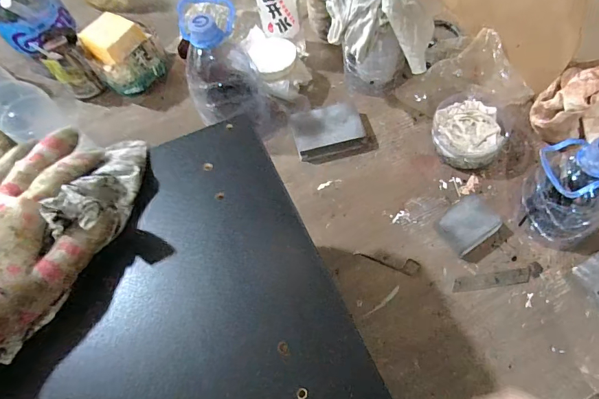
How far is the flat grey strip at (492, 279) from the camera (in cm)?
47.9
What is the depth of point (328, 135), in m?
0.557
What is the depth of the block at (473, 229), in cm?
49.8
